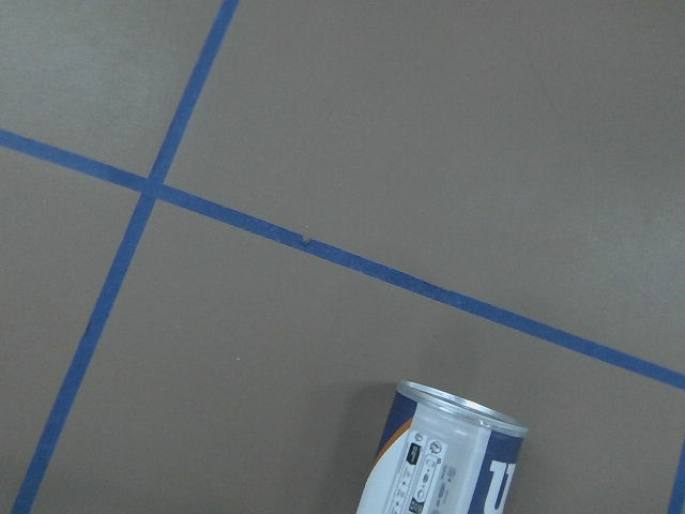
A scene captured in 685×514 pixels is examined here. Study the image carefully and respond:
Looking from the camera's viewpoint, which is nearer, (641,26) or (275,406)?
(275,406)

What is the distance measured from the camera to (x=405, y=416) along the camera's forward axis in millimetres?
266

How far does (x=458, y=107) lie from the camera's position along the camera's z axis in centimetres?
34.9

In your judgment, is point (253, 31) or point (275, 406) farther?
point (253, 31)

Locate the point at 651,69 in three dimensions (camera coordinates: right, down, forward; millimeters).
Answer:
(230, -142, 369)

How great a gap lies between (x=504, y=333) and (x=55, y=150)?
31.6 centimetres

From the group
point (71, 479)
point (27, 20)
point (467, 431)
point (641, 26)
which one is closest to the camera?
point (467, 431)

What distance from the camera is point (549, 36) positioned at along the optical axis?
1.188ft

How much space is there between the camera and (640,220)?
35.5 cm

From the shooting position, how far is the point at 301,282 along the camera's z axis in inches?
12.78

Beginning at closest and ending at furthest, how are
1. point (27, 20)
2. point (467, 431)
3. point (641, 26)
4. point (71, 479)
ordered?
point (467, 431)
point (71, 479)
point (27, 20)
point (641, 26)

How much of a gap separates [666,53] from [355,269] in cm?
28.8

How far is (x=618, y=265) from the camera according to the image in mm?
350

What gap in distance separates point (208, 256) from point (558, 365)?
0.245m

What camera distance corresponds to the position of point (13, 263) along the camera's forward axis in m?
0.306

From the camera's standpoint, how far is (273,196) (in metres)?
0.328

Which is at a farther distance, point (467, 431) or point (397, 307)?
point (397, 307)

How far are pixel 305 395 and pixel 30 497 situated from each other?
173mm

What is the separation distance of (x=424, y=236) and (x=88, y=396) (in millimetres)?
236

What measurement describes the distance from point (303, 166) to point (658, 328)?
273mm

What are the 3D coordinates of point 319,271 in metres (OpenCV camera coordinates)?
(-0.015, 0.008, 0.327)

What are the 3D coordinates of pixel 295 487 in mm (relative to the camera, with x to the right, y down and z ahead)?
(-29, 143, 310)

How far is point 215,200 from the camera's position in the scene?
0.324 meters
